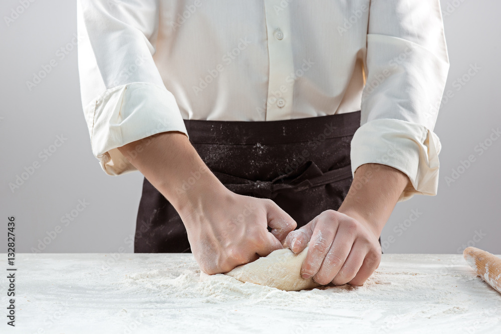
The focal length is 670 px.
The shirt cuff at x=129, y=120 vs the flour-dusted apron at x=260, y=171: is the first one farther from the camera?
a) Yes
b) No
b
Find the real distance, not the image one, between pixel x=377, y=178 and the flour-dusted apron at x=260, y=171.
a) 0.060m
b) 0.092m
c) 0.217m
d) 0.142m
c
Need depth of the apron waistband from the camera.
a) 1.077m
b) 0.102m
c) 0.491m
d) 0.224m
a
